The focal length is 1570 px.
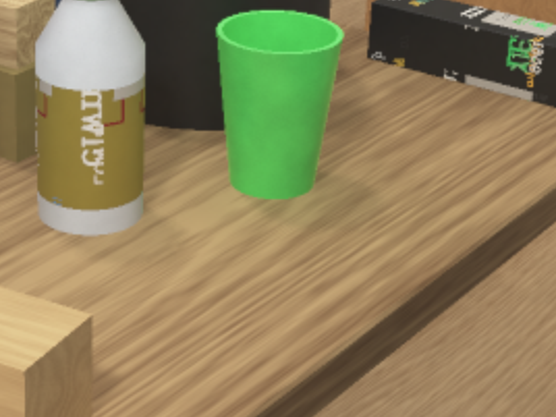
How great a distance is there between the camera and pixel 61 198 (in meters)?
0.838

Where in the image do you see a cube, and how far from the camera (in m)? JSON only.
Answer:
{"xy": [7, 21], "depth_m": 0.896}

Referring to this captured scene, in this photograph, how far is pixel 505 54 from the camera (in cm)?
104.7

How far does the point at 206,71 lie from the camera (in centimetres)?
96.1

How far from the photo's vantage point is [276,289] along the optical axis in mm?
803

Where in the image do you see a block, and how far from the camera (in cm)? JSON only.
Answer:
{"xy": [7, 378], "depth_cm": 63.1}

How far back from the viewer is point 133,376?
2.369 ft

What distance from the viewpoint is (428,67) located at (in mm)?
1082

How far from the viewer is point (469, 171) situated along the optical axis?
0.945 metres

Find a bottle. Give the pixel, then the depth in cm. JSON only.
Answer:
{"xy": [90, 106], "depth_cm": 81.2}
